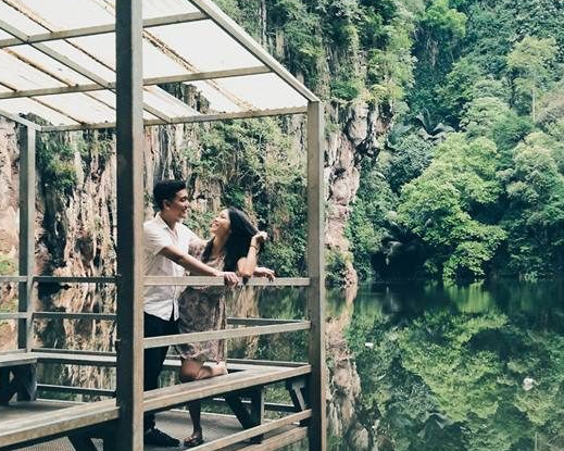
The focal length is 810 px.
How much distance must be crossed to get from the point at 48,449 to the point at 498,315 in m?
24.0

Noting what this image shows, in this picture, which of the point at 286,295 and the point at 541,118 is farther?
the point at 541,118

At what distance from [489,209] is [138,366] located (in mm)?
51747

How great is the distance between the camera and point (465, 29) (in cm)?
6945

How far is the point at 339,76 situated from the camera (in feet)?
136

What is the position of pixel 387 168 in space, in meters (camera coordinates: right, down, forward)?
(7.14, -3.85, 56.09)

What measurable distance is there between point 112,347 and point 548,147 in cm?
4209

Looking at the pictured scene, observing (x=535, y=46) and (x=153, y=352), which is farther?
(x=535, y=46)

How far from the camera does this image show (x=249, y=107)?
722 centimetres

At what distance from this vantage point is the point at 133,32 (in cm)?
421

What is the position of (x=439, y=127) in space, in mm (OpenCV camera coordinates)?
(11496, -7167, 60697)

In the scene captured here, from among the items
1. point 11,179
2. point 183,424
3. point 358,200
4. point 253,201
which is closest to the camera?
point 183,424

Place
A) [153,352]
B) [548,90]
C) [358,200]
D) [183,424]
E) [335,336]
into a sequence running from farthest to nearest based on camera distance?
1. [548,90]
2. [358,200]
3. [335,336]
4. [183,424]
5. [153,352]

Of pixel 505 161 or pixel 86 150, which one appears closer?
pixel 86 150

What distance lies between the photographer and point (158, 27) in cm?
518

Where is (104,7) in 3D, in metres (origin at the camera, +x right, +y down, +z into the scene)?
(-1.08, -1.33, 4.88)

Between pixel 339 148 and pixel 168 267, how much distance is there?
118ft

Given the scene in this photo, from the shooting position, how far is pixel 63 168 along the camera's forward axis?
87.2 feet

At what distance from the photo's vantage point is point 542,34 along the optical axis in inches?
2601

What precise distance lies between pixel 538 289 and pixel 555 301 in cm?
951

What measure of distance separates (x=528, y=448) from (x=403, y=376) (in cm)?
475

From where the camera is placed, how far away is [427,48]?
226 ft

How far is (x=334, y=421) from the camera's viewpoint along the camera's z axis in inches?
449
